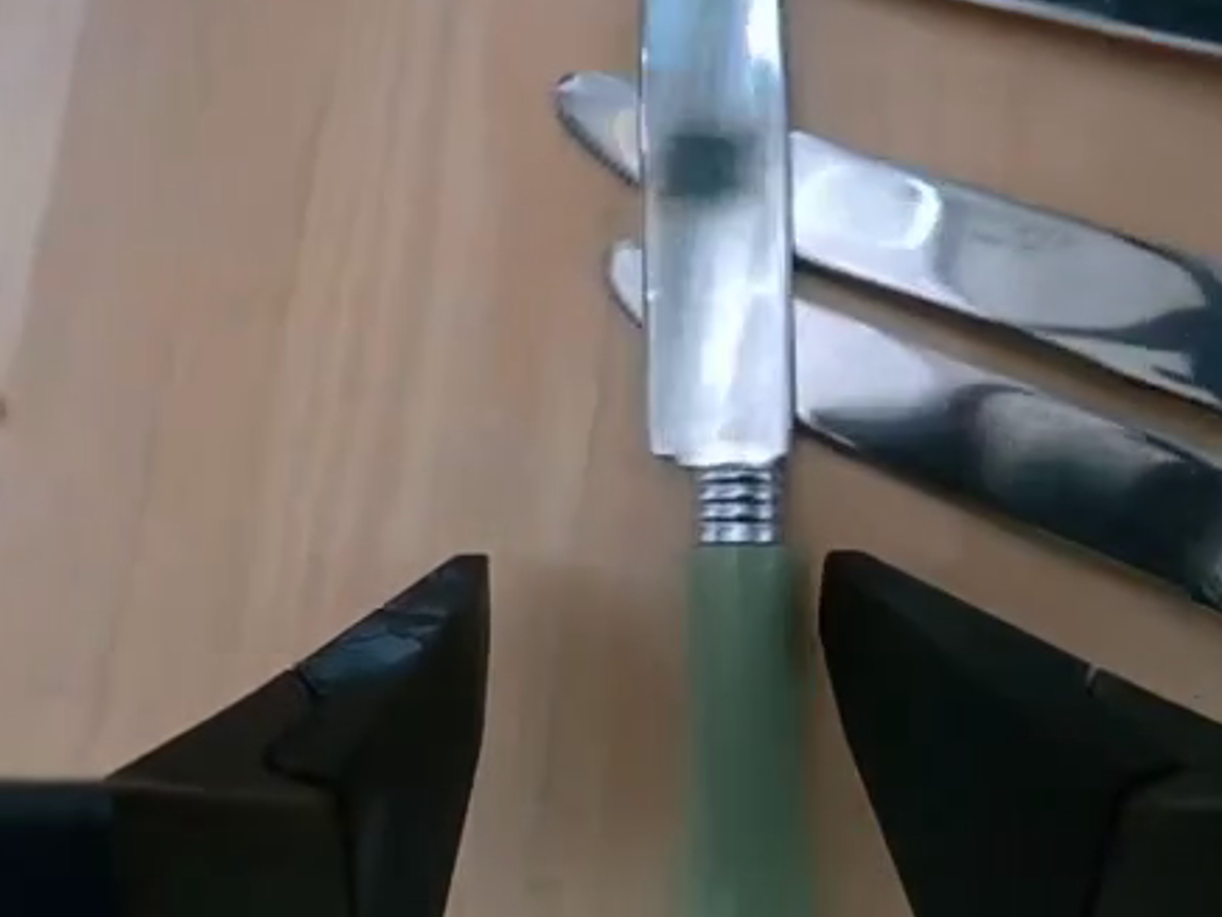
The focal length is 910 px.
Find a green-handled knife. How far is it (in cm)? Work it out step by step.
Location: (738, 694)
Edges: (655, 442), (789, 438)
Size in pixels = √((789 − 655)² + (442 − 438)²) = 134 px
Actual size ≈ 1.6 cm
Distance from the camera = focal length × actual size / size in pixels = 910 × 1.6 / 134 = 10.9 cm
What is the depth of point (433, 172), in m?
0.129
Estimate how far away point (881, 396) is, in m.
0.109
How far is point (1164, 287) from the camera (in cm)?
10.3
